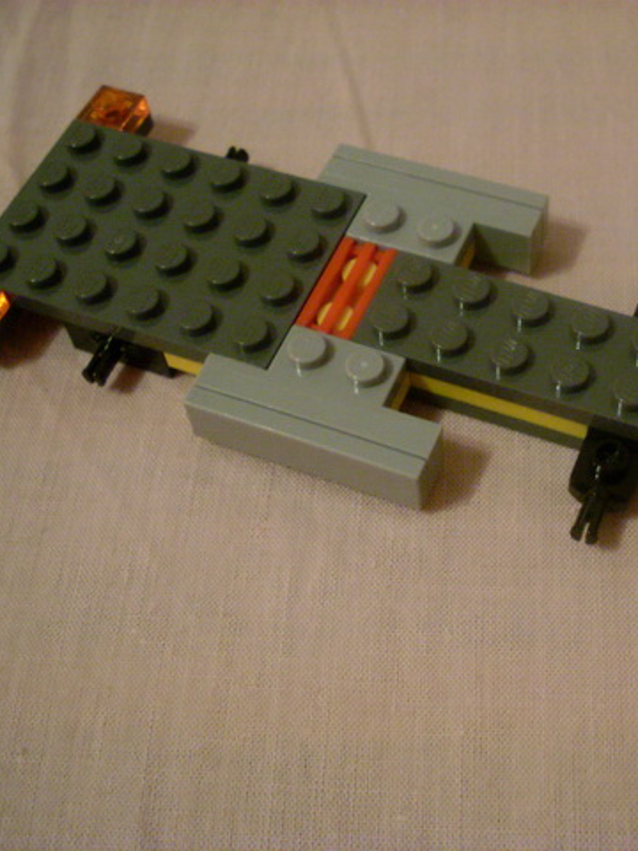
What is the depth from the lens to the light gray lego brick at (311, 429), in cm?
16.0
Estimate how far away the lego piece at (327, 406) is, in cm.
16.0
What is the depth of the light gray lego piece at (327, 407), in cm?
16.0
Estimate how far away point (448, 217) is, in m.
0.171
